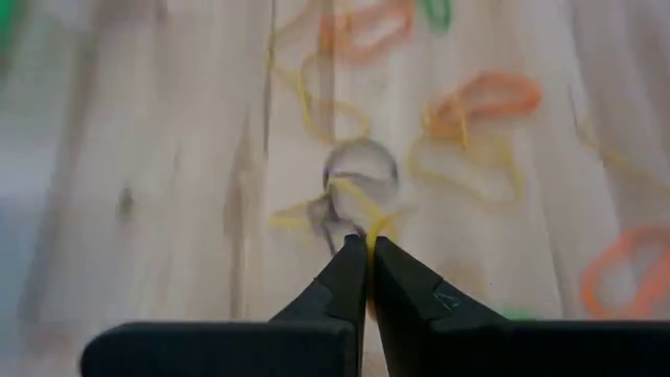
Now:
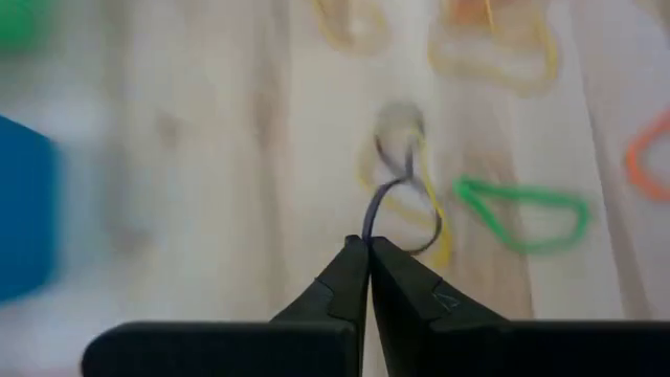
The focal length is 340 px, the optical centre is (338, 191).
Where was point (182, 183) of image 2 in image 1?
[130, 266]
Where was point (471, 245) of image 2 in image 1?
hidden
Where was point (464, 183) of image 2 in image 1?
hidden
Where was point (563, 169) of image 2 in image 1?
[527, 289]
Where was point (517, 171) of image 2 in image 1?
[486, 287]
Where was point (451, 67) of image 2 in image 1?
[428, 177]
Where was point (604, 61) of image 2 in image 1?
[560, 190]
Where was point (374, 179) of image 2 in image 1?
hidden
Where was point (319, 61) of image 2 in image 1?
[301, 153]
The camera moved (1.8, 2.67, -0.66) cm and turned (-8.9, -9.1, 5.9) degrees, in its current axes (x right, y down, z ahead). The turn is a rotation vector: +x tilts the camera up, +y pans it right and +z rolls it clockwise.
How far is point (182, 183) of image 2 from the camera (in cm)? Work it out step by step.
Match in image 1: (130, 266)
Lens distortion: small
Corrected for the turn = (130, 266) rotated by (8.9, 9.1, -5.9) degrees = (207, 225)
Shift in y = 225 - 183 = 42 px
Pixels from centre = 225 - 191 = 34 px
Depth = (focal length * move down - pixels from centre * move ahead) / shift = (340 * 2.67 - 34 * (-0.66)) / 42 = (907.8 - (-22.44)) / 42 = 930.24 / 42 = 22.1 cm
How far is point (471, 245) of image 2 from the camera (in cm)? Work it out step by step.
Match in image 1: hidden, so can't triangulate
Estimated depth: about 18.9 cm
